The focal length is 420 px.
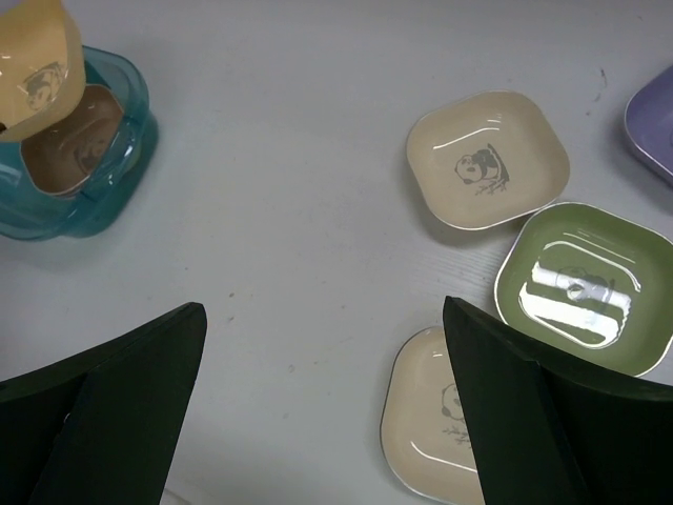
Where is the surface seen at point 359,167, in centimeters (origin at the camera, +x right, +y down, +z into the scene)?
(2.4, -10.1, 48.0)

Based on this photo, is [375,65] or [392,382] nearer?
[392,382]

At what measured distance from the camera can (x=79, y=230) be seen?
50.6 cm

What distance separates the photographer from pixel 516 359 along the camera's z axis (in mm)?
89

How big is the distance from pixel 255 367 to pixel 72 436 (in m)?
0.375

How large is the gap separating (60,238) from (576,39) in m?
0.683

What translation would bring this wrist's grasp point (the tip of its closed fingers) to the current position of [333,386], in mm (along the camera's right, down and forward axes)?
(0, 112, 266)

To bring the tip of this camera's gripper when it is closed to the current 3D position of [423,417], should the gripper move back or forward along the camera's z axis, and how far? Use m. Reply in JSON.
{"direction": "forward", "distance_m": 0.239}

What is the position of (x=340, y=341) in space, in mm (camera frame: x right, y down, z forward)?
(2, 88, 427)

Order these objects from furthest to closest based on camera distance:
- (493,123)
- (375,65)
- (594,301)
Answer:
(375,65), (493,123), (594,301)

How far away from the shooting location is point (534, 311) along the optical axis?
0.392 meters

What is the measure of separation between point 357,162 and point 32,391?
43.7 cm

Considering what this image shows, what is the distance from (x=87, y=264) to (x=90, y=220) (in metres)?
0.067

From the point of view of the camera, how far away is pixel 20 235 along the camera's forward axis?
1.522 feet

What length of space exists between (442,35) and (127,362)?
54.0 centimetres

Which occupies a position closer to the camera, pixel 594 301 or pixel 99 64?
pixel 594 301

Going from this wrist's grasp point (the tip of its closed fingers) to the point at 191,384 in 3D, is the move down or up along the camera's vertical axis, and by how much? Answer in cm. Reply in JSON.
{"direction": "down", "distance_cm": 2.3}

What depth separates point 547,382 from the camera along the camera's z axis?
77 mm

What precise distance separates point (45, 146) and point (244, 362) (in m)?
0.413

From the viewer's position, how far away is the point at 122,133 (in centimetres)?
47.3

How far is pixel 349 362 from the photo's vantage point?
0.419 m

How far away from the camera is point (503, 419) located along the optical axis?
0.097m

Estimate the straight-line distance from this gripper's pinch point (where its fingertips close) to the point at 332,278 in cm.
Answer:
29.9

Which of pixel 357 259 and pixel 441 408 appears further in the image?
pixel 357 259

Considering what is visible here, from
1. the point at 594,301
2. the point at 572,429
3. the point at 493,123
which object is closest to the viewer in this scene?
the point at 572,429

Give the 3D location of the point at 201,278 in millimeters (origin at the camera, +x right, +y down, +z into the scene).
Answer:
(-159, 26, 482)

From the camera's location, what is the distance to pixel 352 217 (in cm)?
46.4
